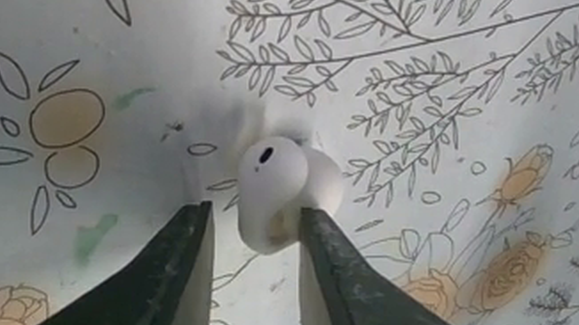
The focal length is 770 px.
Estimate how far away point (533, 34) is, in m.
0.18
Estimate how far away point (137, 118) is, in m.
0.14
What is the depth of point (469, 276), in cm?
22.1
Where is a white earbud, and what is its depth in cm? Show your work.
Position in the image: (288, 174)
Opposite edges: (240, 195), (341, 195)
Size in the image = 341 - 240 = 101 px
Actual size ≈ 2.1 cm
Depth = focal length · actual size / size in the image = 770 · 2.1 / 101 = 16.0 cm
